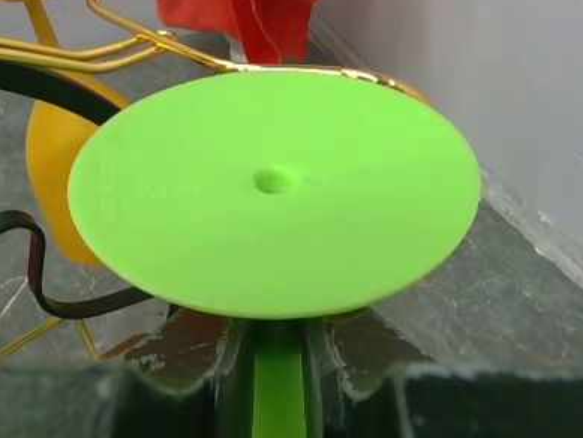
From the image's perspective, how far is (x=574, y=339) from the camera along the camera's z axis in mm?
395

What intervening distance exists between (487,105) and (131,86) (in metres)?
0.413

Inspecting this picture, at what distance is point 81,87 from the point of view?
0.209 m

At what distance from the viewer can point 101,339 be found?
42.3cm

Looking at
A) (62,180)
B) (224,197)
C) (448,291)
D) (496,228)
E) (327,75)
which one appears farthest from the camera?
(496,228)

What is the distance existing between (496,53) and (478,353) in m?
0.216

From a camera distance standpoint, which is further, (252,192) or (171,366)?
(252,192)

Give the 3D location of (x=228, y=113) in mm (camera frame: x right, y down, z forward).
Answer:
(-13, -22, 120)

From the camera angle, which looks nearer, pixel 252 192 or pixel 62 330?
pixel 252 192

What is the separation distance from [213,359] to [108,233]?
2.9 centimetres

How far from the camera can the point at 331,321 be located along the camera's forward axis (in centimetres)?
9.2

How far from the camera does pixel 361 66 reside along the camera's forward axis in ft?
2.124

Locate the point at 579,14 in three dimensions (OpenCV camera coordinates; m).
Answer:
(0.174, -0.124, 0.348)

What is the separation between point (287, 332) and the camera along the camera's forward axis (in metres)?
0.107

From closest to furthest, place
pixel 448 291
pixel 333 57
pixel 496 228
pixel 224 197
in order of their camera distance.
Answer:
pixel 224 197
pixel 448 291
pixel 496 228
pixel 333 57

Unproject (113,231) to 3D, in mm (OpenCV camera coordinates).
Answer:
(-28, 2, 92)

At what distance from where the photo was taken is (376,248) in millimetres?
90

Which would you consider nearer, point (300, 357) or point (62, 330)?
point (300, 357)

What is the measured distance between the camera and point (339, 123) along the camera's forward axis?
0.378 feet

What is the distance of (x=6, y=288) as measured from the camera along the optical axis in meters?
0.466

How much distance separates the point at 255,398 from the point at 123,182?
0.046 meters

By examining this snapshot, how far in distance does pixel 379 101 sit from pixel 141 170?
5.0cm

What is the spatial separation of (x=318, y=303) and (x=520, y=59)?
1.252 feet
